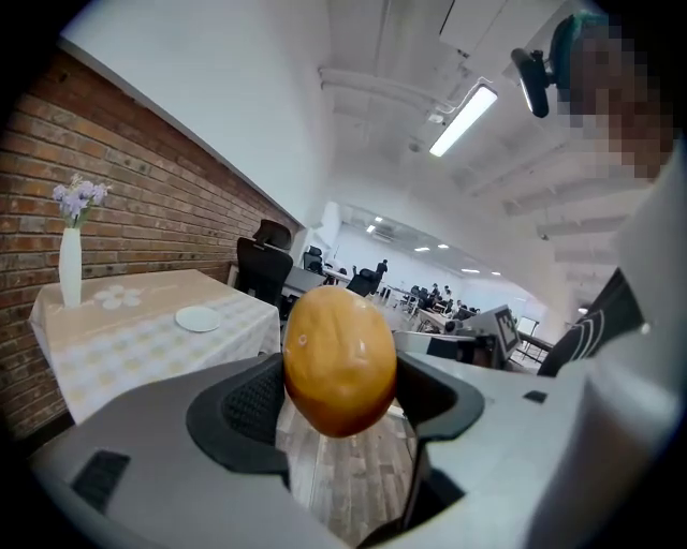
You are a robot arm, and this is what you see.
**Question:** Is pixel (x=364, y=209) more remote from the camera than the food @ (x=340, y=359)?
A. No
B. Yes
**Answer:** B

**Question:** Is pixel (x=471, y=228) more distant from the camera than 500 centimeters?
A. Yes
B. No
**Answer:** B

